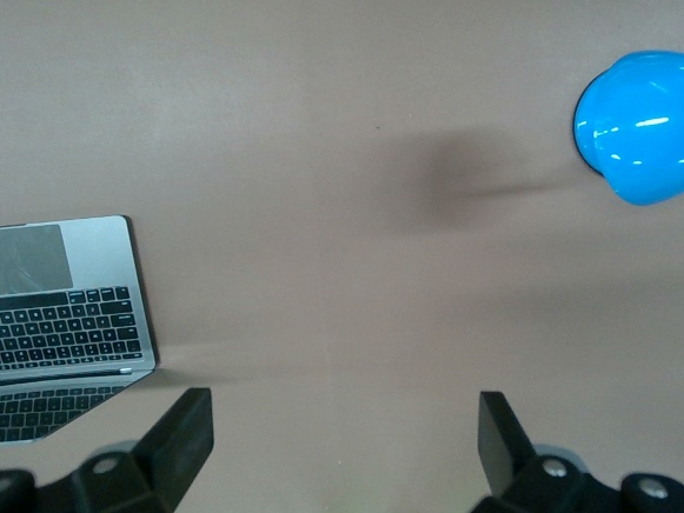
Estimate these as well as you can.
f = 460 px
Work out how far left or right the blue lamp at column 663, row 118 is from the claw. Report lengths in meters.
That's 0.215 meters to the right.

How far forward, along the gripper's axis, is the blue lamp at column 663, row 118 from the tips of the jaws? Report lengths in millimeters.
Estimated 171 millimeters.

